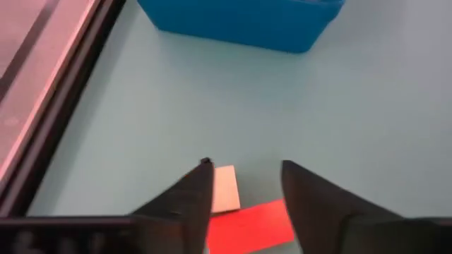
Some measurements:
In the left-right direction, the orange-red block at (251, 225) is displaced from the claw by 0.007 meters to the right.
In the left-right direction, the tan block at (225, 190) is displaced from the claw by 0.012 meters to the left.
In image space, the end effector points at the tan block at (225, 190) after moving down.
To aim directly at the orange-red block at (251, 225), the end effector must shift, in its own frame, down.
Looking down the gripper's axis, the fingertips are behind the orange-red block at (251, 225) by 0.034 meters.
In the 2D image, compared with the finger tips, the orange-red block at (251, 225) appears lower.
